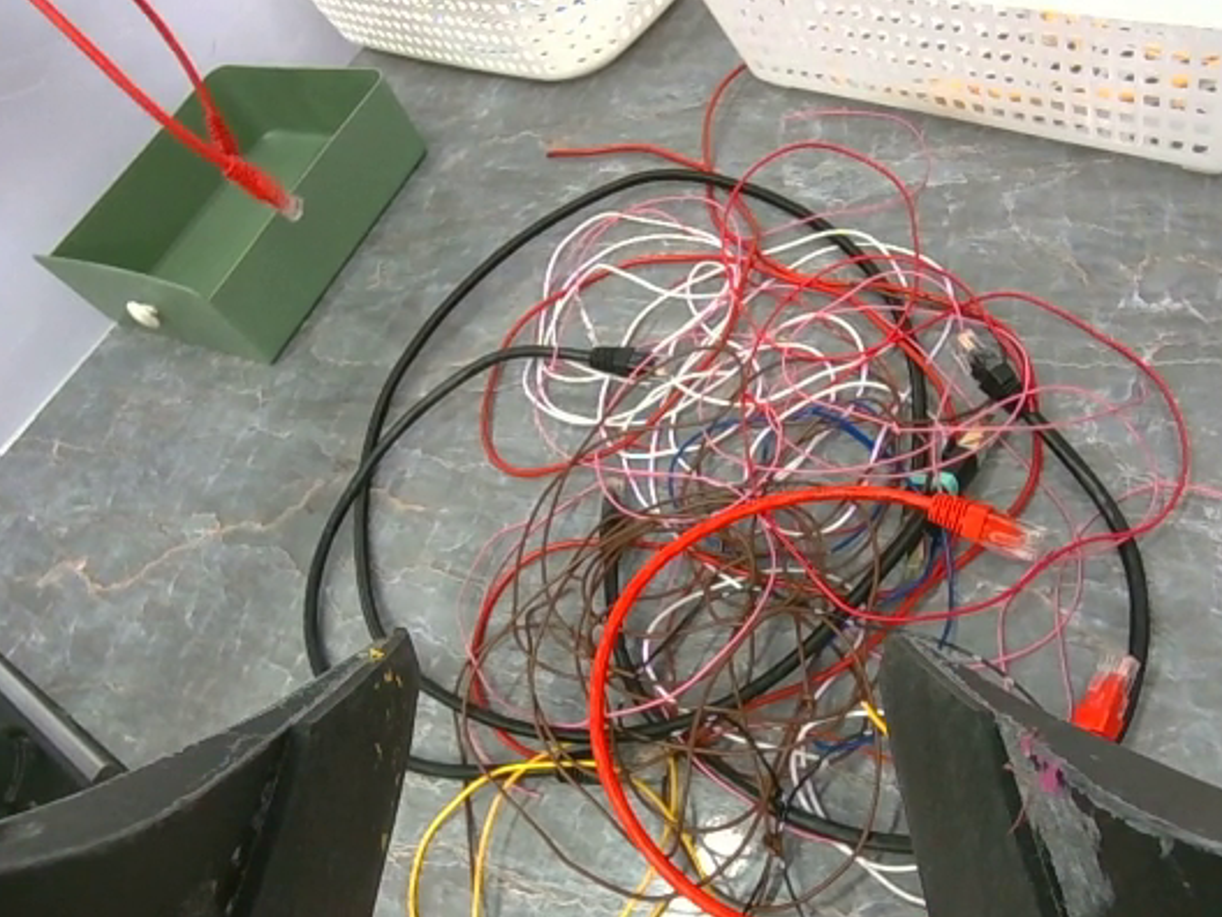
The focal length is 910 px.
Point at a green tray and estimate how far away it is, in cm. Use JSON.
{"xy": [179, 253], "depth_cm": 65.7}
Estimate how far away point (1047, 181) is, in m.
0.436
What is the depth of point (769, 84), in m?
0.537
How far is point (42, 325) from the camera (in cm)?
68.0
